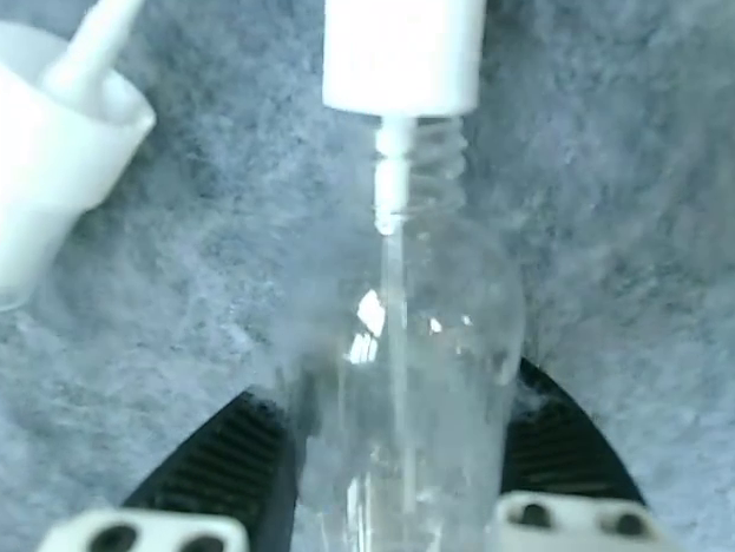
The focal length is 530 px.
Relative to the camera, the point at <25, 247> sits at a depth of 8.3 centimetres.
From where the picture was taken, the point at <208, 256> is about 10.0 centimetres away.
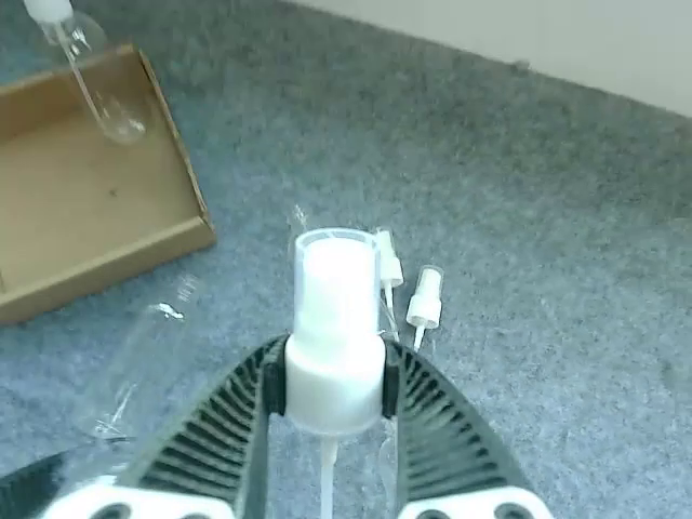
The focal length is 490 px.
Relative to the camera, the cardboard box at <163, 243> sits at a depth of 32.2 centimetres.
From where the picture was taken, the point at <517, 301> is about 35.0 centimetres away.
